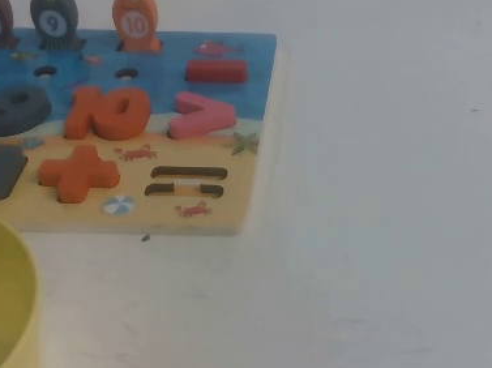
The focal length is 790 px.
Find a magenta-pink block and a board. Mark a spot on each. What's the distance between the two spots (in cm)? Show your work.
Magenta-pink block: at (202, 116), depth ≈ 40.7 cm
Board: at (80, 170), depth ≈ 37.8 cm
Gap across the image ≈ 6.3 cm
Depth gap = 40.7 − 37.8 = 2.9 cm
Distance = √(gap across the image² + depth gap²) = √(6.3² + 2.9²) = 6.9 cm
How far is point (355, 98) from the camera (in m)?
0.433
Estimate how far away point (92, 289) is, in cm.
33.1
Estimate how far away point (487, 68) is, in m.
0.450
